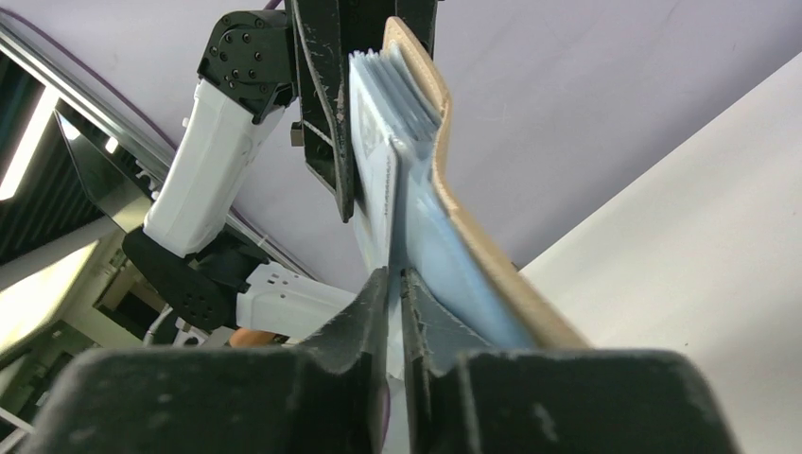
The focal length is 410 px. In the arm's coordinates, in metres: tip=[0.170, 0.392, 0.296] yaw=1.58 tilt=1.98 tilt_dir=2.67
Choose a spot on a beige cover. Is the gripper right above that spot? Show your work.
Beige cover: pixel (549, 328)
Spot straight below the gripper: below the image
Gap right in the image ≈ 0.031 m
Gap up in the image ≈ -0.060 m, after correcting for the viewing angle (in raw pixels, the point is above the landing spot)
Image right, in the arm's axes = (cos(yaw), sin(yaw)) = (cos(1.58), sin(1.58)) = (-0.009, 1.000)
Image up, in the arm's axes = (-sin(yaw), cos(yaw)) = (-1.000, -0.009)
Move = gap right * image right + gap up * image up = 0.031 * (-0.009, 1.000) + (-0.060) * (-1.000, -0.009) = (0.060, 0.032) m
Goal = tip + move = (0.170, 0.392) + (0.060, 0.032) = (0.230, 0.424) m
Distance to move = sqrt(0.060^2 + 0.032^2) = 0.068 m
Lined up (within 0.02 m)? 0.068 >= 0.02, so no
